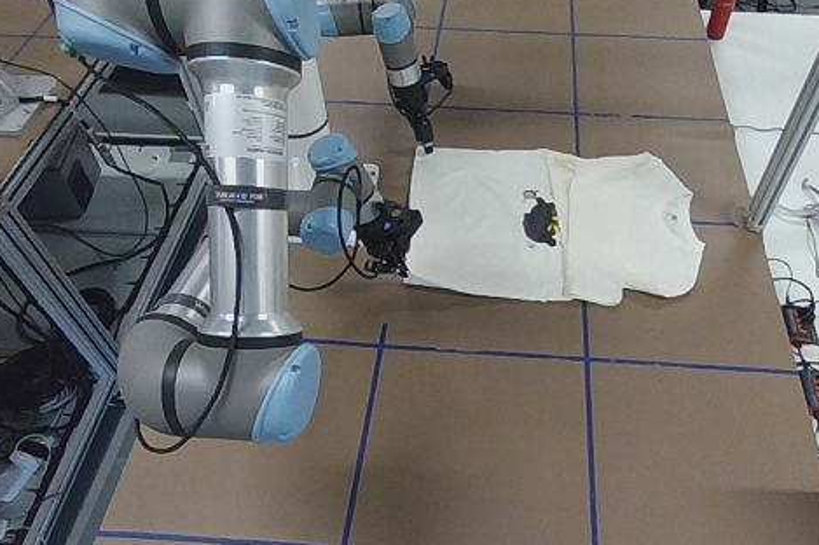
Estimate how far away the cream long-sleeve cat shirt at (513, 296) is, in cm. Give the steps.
Opposite edges: (407, 285), (619, 306)
Actual size ≈ 43.5 cm
Apparent size = √((619 − 407)² + (306 − 285)²) = 213 px
Focal length ≈ 640 px
Distance = focal length × actual size / apparent size = 640 × 43.5 / 213 = 130.7 cm
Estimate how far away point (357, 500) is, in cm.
107.5
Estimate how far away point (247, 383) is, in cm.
69.6
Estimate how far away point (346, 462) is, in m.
1.115
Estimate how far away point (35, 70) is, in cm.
185.8
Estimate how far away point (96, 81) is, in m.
1.886
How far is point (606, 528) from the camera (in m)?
1.043
